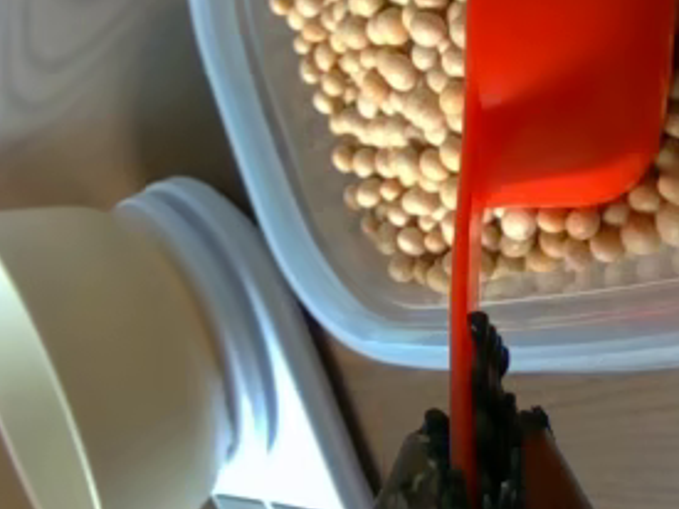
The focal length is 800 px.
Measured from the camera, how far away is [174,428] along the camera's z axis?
1.058ft

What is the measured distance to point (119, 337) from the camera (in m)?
0.311

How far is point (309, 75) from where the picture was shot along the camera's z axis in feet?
0.627

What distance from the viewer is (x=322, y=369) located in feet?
1.143

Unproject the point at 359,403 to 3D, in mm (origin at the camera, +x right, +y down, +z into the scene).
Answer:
(10, 62, 343)

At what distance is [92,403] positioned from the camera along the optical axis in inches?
11.74

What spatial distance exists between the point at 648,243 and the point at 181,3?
11.21 inches

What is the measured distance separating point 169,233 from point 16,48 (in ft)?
1.041

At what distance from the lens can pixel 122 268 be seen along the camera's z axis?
32.7 cm

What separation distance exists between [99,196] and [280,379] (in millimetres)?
250

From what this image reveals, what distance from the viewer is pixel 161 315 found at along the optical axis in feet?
1.069

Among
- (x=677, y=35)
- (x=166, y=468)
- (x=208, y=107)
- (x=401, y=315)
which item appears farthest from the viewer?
(x=208, y=107)

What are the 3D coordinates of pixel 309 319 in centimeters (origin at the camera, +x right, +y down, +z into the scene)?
(-1.1, 2.8, 35.5)

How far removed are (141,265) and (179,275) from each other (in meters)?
0.015

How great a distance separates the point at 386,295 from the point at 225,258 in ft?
0.572

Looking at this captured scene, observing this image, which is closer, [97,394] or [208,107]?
[97,394]

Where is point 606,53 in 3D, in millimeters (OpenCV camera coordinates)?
(37, -28, 104)

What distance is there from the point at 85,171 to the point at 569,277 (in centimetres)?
46.6

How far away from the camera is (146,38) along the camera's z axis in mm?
402

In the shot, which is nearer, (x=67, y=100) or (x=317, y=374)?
(x=317, y=374)

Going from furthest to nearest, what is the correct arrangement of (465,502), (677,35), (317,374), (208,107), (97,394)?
(208,107) > (317,374) > (97,394) > (677,35) > (465,502)

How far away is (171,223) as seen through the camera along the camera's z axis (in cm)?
35.6

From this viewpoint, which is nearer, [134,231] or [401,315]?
[401,315]
